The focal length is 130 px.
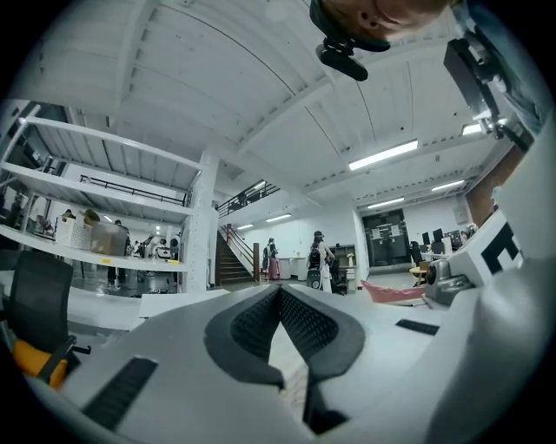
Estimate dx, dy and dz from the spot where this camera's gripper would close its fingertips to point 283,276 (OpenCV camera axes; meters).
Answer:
(0.185, 1.809, 4.198)

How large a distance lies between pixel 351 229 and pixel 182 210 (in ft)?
13.045

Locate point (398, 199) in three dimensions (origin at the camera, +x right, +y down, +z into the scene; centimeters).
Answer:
(382.9, -74.1, 328.3)

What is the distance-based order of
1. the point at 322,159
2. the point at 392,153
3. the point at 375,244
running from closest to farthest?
the point at 392,153 → the point at 322,159 → the point at 375,244

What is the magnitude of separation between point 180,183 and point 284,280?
3.906 meters

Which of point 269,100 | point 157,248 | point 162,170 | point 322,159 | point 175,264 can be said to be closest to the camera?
point 175,264

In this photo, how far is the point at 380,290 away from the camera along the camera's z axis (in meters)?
0.697

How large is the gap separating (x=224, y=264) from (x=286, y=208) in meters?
2.911

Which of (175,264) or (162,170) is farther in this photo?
(162,170)

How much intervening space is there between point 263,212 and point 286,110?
156.32 inches

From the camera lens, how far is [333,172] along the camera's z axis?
2755mm

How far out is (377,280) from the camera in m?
3.475

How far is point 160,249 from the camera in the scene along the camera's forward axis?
3589 mm

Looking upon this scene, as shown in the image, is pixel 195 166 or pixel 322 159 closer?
pixel 195 166

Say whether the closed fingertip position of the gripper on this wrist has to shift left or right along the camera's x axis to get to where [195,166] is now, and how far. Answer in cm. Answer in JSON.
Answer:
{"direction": "left", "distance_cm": 72.2}

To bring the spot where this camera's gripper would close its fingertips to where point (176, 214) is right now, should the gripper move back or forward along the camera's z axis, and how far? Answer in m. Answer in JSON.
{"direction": "forward", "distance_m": 0.850}

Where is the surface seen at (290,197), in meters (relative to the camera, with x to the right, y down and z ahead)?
(0.382, -0.760, 3.924)

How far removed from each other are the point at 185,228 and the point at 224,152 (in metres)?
1.365

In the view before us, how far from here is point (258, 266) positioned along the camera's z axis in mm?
4139

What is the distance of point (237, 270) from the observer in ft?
12.990

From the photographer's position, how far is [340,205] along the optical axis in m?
3.888

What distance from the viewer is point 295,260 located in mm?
4291

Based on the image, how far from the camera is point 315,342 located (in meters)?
0.057

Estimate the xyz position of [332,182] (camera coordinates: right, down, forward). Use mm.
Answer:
(1290, -947, 2919)

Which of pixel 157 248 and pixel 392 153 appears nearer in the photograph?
pixel 392 153

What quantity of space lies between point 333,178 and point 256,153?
6.038 ft

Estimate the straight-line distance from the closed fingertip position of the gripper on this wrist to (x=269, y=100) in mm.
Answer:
1971
